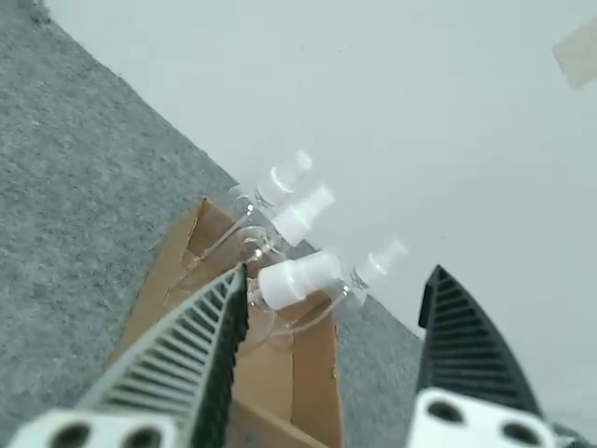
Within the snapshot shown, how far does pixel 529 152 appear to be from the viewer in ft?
1.561

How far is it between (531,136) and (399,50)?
179mm

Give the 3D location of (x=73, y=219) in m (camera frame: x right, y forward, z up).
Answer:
(-0.154, 0.289, 0.004)

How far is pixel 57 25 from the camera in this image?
0.416 meters

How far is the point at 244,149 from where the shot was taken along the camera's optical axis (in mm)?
485

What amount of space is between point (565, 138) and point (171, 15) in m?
0.435

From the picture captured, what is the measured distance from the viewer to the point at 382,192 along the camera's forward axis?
510 mm

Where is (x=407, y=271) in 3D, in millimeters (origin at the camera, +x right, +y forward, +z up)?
(148, 572, -61)

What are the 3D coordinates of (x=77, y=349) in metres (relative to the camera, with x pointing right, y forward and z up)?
(-0.123, 0.237, -0.069)

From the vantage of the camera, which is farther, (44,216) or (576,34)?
(576,34)

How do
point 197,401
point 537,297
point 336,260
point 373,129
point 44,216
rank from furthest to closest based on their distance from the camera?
point 537,297 > point 373,129 > point 44,216 > point 336,260 > point 197,401

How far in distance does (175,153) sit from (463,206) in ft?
1.120

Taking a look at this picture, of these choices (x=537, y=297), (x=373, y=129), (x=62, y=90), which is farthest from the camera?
(x=537, y=297)

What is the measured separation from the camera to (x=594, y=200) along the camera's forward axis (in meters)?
0.500

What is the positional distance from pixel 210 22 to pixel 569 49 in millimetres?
356

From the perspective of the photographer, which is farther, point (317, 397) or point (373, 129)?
point (373, 129)

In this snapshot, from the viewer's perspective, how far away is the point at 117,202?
33.2cm

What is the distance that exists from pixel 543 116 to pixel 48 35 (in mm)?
506

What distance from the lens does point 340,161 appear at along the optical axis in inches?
19.24

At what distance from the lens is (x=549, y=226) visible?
524mm

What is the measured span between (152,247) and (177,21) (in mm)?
231

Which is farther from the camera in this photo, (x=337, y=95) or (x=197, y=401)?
(x=337, y=95)

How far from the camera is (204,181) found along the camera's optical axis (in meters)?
0.450
